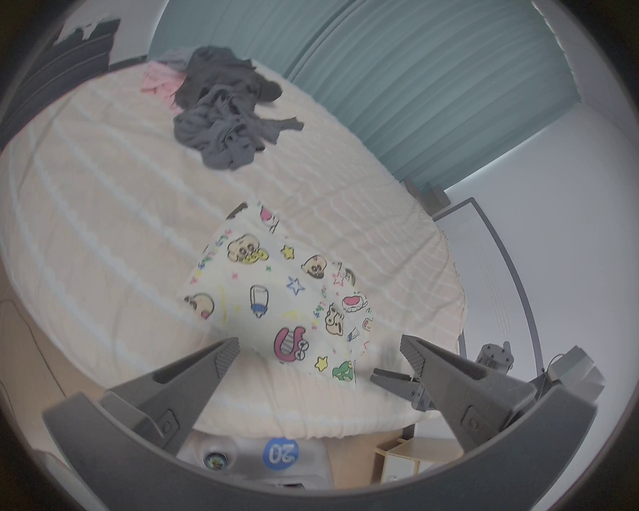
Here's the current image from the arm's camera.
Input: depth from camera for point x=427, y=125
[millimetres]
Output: around 1060mm
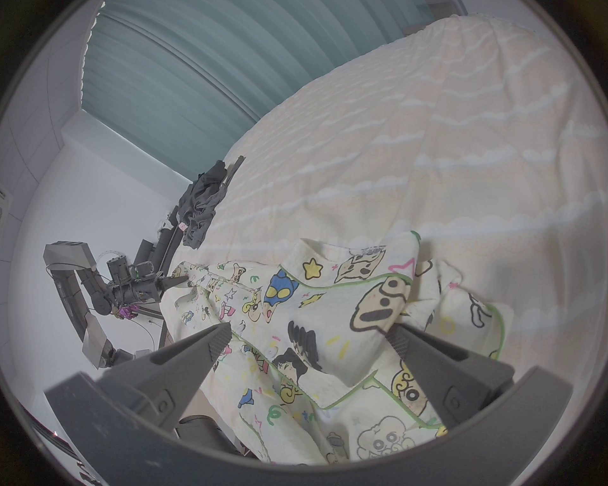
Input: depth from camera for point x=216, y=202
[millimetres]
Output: around 638mm
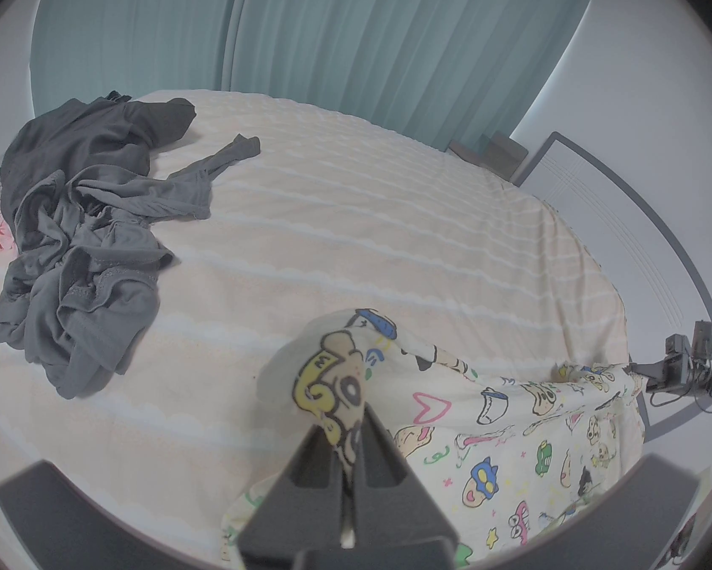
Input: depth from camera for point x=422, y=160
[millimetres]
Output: around 683mm
